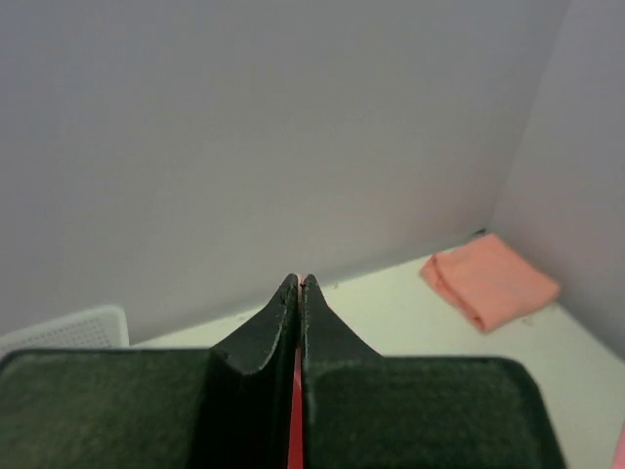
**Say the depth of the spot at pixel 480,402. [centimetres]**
~3.2 cm

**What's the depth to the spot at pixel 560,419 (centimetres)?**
~66.9 cm

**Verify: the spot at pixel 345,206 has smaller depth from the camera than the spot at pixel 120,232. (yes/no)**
no

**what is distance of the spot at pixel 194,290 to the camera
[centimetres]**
~78.0 cm

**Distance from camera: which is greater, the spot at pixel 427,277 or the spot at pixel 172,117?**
the spot at pixel 427,277

